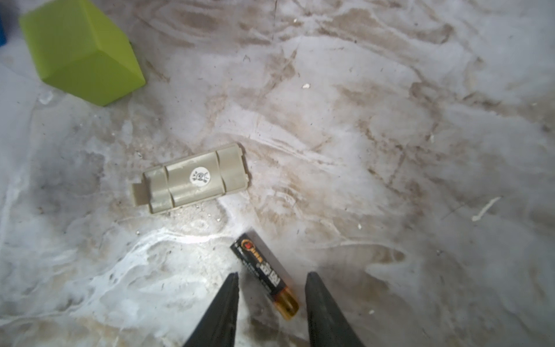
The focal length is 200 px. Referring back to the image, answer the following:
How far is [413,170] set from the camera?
10.6cm

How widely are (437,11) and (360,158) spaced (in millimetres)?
89

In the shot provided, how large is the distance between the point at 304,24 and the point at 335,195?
0.299 ft

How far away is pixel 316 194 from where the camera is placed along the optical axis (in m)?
0.106

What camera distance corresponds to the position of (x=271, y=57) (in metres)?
0.110

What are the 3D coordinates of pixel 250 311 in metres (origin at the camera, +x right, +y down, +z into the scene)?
(-0.014, 0.068, 0.103)

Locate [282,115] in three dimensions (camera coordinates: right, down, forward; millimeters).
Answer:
(3, -30, 109)

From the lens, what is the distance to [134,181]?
4.25 inches

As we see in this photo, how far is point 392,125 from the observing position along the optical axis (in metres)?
0.107

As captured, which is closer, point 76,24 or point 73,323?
point 76,24

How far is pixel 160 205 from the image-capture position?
0.105m

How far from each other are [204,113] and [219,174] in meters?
0.034

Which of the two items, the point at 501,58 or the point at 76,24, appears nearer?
the point at 76,24

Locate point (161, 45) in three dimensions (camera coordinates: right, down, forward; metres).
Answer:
(-0.067, -0.070, 0.112)

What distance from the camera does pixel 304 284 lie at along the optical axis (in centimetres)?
10.4

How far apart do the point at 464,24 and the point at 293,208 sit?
133mm

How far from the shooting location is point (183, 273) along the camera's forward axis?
105mm

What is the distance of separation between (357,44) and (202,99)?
9.2cm

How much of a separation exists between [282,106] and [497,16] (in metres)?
0.126

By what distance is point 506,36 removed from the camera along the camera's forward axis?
0.109 meters

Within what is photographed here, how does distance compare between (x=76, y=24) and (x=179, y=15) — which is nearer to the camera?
(x=76, y=24)
